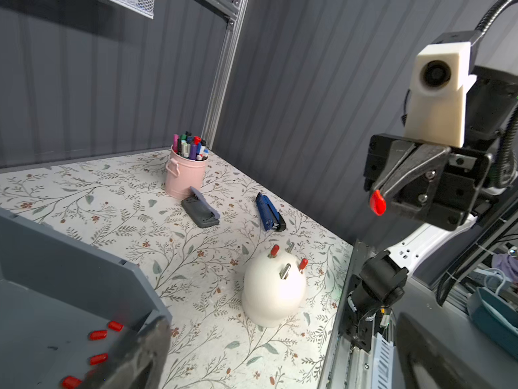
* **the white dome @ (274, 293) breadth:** 113 mm
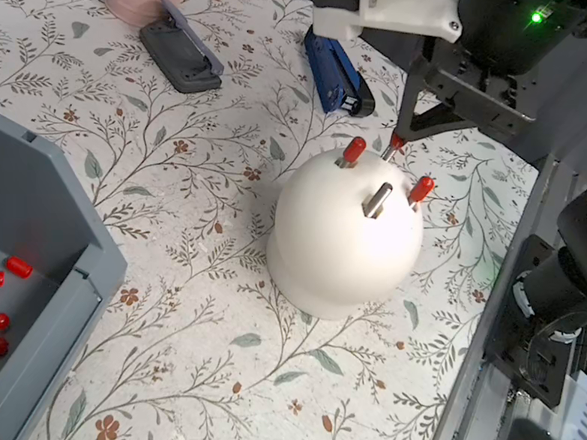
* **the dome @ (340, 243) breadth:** 113 mm
